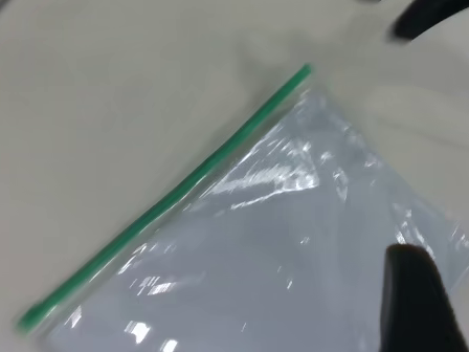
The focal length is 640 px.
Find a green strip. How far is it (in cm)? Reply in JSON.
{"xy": [31, 319], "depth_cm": 46.3}
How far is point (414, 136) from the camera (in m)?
0.592
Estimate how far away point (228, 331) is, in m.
0.497
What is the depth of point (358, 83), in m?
0.602
